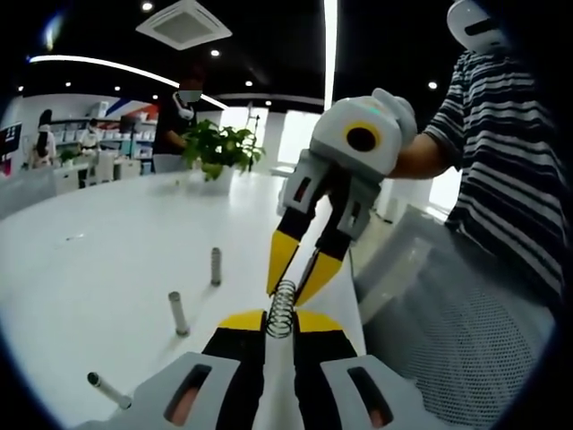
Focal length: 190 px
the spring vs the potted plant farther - The potted plant.
